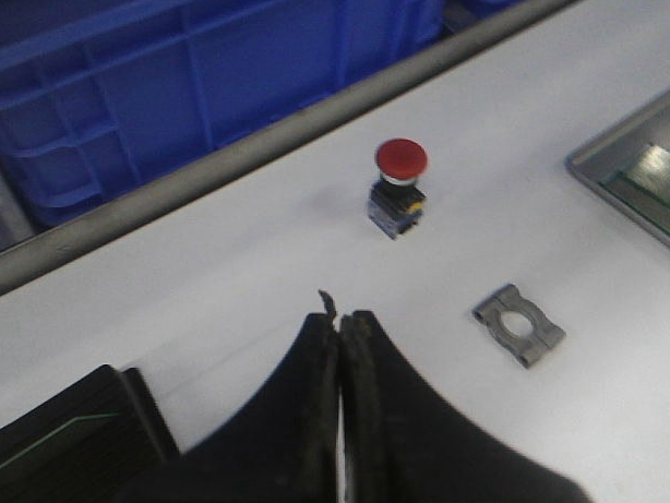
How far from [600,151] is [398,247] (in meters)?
0.222

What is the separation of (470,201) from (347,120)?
5.31 inches

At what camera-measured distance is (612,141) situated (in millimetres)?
503

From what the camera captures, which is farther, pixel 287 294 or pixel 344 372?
pixel 287 294

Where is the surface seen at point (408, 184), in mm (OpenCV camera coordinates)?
(53, -48, 386)

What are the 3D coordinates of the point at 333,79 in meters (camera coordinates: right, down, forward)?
(-0.001, -0.147, 0.453)

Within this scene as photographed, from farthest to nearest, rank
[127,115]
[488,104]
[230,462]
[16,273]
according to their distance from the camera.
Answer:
1. [488,104]
2. [16,273]
3. [127,115]
4. [230,462]

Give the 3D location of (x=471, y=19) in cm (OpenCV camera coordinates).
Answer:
(13.7, -23.2, 53.0)

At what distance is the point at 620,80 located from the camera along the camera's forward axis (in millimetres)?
555

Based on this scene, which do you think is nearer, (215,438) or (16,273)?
(215,438)

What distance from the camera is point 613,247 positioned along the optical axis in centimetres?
44.0

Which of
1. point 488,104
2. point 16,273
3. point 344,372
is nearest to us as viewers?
point 344,372

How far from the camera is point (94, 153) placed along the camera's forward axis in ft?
1.170

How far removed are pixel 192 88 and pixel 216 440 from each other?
1.095ft

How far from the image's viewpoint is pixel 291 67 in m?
0.407

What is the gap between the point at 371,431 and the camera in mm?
71

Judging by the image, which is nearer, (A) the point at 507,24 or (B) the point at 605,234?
(B) the point at 605,234

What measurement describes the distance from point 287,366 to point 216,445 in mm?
24

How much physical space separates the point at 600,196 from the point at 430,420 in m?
0.457

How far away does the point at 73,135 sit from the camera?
33.5cm

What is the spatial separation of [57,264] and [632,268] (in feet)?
1.441

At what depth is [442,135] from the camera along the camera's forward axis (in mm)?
501

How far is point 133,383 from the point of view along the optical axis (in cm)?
35.4
